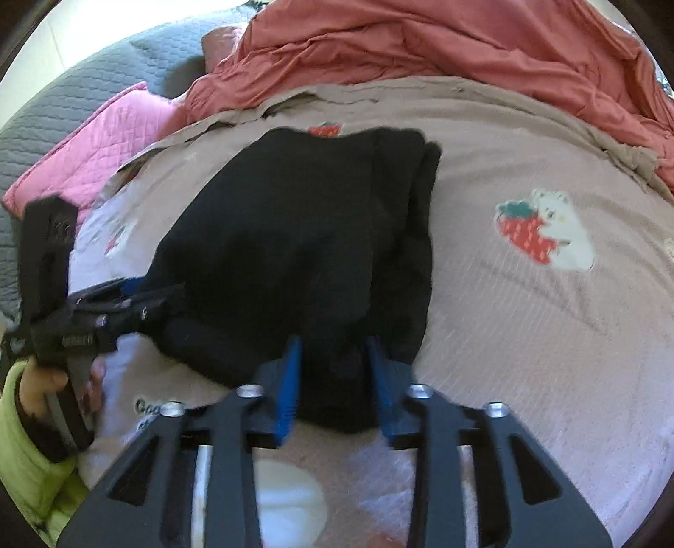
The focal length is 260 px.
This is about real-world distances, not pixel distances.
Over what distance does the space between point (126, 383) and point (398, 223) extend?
25.8 centimetres

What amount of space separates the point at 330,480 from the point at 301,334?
0.265 ft

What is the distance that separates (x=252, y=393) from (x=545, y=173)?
31.6 cm

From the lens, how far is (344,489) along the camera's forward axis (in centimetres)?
9.8

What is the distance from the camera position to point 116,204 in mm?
448

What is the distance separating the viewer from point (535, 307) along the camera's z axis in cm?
13.2

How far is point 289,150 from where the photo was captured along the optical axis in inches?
7.96

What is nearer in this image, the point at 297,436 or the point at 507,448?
the point at 507,448

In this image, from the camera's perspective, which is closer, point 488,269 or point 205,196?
point 488,269

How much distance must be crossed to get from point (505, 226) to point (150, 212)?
0.489m

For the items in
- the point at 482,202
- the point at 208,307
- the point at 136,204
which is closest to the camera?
the point at 208,307

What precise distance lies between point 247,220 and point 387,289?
9.1 cm

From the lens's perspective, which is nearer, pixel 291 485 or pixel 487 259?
pixel 291 485

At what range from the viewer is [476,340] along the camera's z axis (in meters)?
0.132

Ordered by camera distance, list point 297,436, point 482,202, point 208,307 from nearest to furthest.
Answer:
point 297,436, point 208,307, point 482,202

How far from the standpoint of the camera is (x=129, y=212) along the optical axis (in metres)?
0.392

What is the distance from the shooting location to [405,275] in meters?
0.142

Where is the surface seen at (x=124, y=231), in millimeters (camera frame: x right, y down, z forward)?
(-383, -78, 351)

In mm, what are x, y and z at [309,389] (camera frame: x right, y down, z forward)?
(-13, 54, 114)

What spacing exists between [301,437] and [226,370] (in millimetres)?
57

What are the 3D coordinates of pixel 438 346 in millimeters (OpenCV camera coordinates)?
(58, 41, 137)

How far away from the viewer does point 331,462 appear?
0.364 feet

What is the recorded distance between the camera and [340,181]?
0.169m
